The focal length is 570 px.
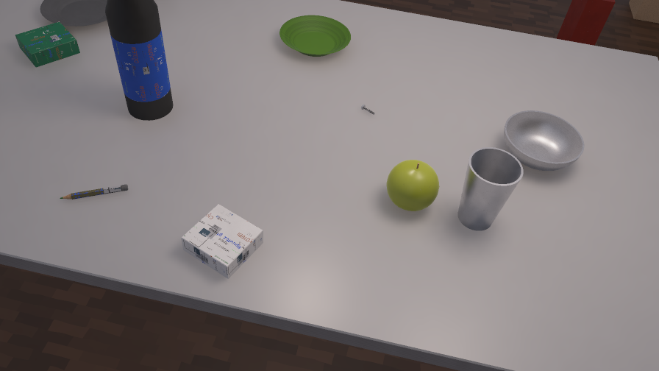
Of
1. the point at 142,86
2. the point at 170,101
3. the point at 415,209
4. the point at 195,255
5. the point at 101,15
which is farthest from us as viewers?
the point at 101,15

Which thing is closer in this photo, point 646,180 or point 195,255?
point 195,255

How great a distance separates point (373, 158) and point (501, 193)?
0.779 ft

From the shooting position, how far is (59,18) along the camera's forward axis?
1133 mm

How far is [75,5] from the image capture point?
1.180m

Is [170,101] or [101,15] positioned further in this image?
[101,15]

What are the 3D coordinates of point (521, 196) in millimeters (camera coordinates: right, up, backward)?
(306, -18, -904)

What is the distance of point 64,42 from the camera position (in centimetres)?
104.5

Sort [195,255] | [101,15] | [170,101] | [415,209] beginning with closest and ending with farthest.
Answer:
[195,255] → [415,209] → [170,101] → [101,15]

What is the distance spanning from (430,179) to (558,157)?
11.26 inches

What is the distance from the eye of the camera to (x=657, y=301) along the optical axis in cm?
78.6

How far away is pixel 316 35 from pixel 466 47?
31.6cm

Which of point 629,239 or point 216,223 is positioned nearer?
point 216,223

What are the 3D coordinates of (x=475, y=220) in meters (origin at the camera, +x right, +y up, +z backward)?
(0.214, -0.051, -0.831)

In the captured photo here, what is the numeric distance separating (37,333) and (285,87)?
877mm

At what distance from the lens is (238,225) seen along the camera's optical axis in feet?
2.573

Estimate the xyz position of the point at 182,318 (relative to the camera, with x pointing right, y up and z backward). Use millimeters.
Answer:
(-369, -332, -1419)

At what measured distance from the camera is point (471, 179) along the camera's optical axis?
0.784 metres

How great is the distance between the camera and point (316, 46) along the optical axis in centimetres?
114.5

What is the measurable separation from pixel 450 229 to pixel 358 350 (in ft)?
2.150

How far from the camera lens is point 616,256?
32.90 inches

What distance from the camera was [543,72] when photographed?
3.770 ft

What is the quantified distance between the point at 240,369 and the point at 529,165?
825mm
